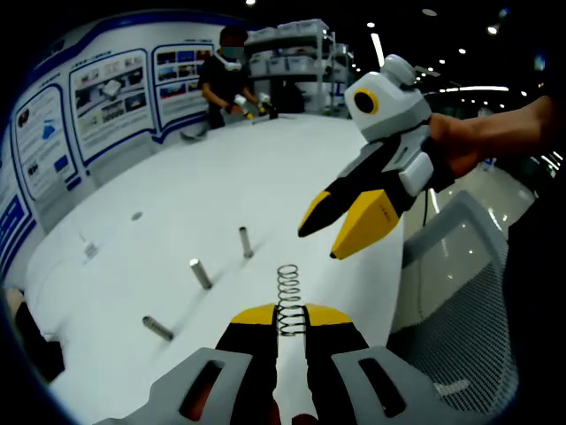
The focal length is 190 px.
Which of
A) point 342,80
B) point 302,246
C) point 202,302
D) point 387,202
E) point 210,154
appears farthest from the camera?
point 342,80

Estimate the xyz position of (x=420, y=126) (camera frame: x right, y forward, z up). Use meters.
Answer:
(0.119, 0.120, 0.080)

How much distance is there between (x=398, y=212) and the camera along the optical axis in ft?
0.388

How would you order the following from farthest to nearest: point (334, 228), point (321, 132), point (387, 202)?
point (321, 132), point (334, 228), point (387, 202)

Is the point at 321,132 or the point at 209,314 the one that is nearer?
the point at 209,314

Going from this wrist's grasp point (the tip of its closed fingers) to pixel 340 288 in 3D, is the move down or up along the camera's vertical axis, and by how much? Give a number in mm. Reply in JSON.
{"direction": "down", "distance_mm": 44}

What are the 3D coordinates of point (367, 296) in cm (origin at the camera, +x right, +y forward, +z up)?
(11.7, 23.4, -11.3)

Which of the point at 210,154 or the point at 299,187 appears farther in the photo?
the point at 210,154

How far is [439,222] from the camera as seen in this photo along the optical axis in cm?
23.8

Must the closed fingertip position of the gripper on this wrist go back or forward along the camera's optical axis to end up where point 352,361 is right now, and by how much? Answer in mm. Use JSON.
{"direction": "back", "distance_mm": 67}

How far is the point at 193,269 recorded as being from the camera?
21.7 centimetres

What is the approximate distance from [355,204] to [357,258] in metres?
0.198

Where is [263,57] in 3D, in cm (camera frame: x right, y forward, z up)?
(-32.3, 193.1, 226.0)

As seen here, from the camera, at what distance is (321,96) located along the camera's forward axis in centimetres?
187.5

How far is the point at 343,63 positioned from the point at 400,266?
352.7cm

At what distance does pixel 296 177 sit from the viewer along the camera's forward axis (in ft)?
1.697

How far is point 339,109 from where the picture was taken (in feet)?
9.386

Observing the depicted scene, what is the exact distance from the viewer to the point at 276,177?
1.704ft

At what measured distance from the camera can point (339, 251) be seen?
4.63 inches

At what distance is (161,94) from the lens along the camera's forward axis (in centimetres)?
144.7

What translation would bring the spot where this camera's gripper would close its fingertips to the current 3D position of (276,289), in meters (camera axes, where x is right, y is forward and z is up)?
(-0.017, 0.135, -0.044)

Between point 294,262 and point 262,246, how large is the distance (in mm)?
64

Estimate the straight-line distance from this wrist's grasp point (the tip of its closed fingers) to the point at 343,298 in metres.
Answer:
0.152

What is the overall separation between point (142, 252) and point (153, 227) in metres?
0.080

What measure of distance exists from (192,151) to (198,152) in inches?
2.36

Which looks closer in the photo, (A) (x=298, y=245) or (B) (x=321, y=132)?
(A) (x=298, y=245)

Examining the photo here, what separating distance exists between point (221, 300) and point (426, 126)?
314 millimetres
